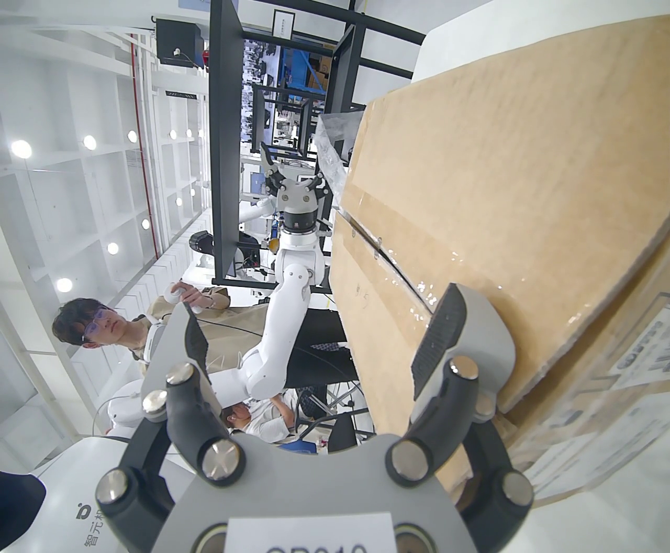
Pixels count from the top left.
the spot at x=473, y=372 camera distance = 6.9 cm
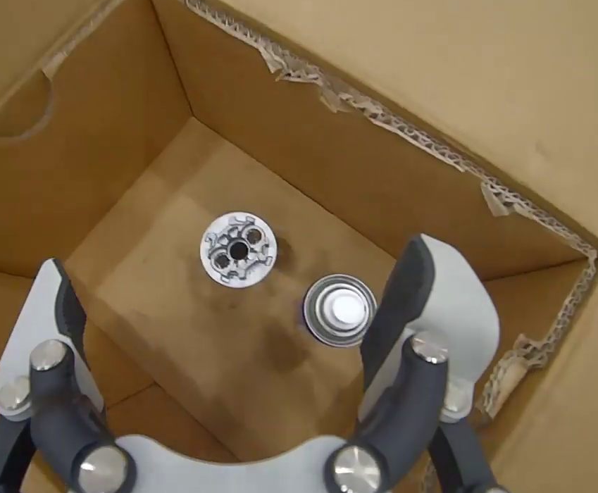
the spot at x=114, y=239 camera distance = 30.3 cm
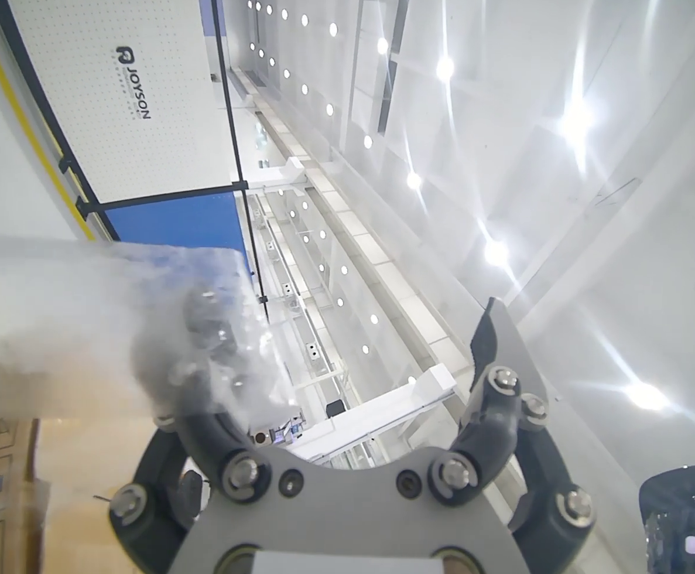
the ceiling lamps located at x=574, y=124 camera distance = 343.1 cm
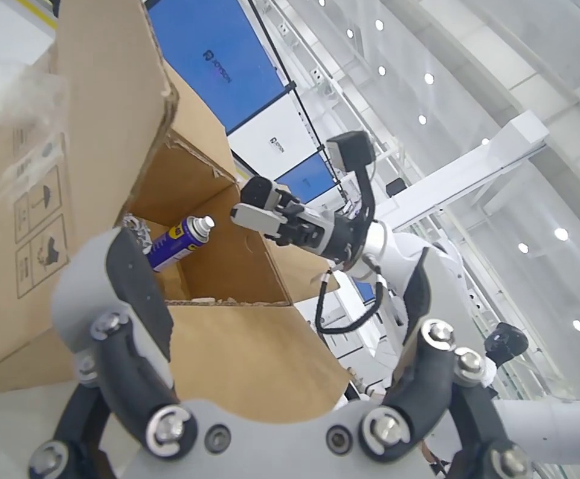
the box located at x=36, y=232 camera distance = 16.6 cm
